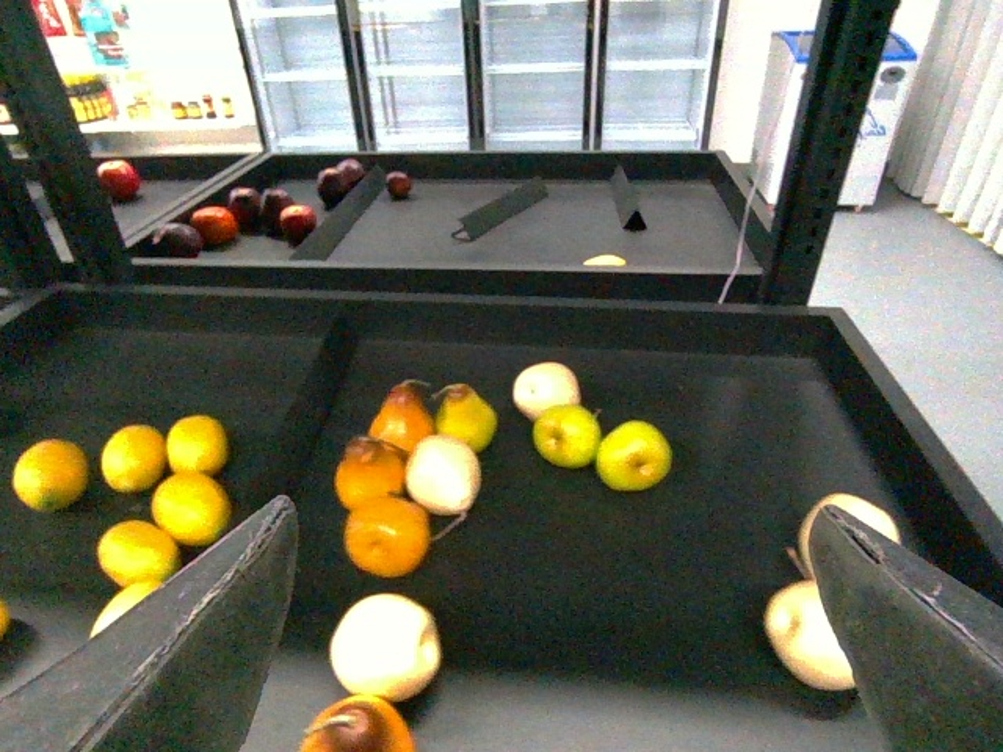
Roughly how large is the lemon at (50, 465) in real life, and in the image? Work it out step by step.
Actual span ≈ 7.9 cm
Endpoints: (50, 439), (50, 511)
Span in pixels = 511 - 439 = 72 px
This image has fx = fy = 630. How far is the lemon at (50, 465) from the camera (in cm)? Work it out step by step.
Distance from the camera = focal length × actual span / span in pixels = 630 × 7.9 / 72 = 69.1 cm
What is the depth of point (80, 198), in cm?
94.7
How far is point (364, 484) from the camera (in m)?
0.64
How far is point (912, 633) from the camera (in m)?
0.08
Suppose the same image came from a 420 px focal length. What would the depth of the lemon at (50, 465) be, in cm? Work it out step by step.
Distance from the camera = focal length × actual span / span in pixels = 420 × 7.9 / 72 = 46.1 cm
